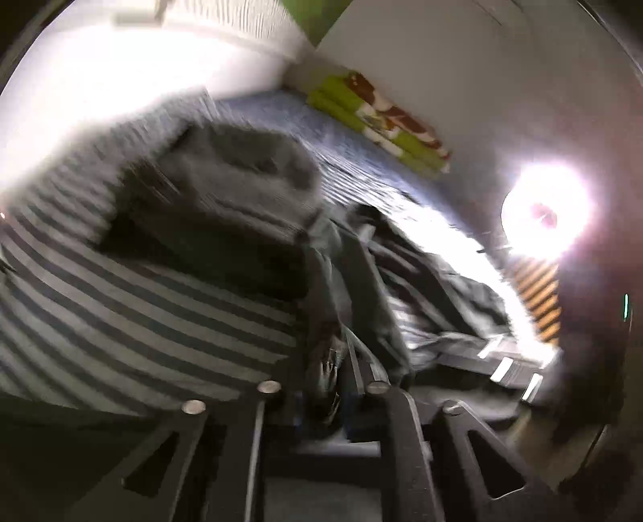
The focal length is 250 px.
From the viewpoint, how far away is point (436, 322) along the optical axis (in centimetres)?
32.9

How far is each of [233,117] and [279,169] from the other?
354 millimetres

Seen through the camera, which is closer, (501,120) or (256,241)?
(256,241)

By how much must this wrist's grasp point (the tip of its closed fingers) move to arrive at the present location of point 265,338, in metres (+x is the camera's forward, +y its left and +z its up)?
(0.065, 0.046, -0.019)

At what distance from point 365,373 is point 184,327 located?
14.4cm

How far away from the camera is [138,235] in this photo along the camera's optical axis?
0.169 meters

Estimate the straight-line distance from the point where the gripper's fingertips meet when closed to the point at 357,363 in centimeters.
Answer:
4.1

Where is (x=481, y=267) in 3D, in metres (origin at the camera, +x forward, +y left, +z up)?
(0.688, -0.520, 0.018)

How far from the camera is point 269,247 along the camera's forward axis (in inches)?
7.40

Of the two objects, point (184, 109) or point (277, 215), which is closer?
point (277, 215)

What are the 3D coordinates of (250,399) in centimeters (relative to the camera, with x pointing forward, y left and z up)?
(6.8, 2.3, -4.0)

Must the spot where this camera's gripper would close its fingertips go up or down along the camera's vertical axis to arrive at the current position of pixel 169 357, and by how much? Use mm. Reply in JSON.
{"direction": "down", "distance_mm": 25}

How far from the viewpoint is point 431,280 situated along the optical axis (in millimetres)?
359

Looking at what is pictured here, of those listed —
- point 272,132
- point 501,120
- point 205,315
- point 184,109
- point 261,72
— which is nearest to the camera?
point 205,315

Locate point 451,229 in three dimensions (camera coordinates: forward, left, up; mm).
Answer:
(748, -437, 148)

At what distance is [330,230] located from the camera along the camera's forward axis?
0.243 m

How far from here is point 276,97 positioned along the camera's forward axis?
34.25 inches

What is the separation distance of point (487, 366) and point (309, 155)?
32.4 cm

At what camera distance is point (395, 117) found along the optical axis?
1.056 meters

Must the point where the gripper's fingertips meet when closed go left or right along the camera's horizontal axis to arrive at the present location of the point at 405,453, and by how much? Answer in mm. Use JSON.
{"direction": "right", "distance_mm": 20}

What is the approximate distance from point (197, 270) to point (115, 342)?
0.094 metres

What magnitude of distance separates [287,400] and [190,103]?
2.026 ft

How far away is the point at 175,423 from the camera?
0.054 meters

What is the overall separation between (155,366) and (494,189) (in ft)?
5.324

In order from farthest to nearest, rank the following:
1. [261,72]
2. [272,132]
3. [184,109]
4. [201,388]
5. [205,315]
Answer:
[261,72], [184,109], [272,132], [205,315], [201,388]

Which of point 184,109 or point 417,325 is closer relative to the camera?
point 417,325

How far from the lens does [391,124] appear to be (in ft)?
3.526
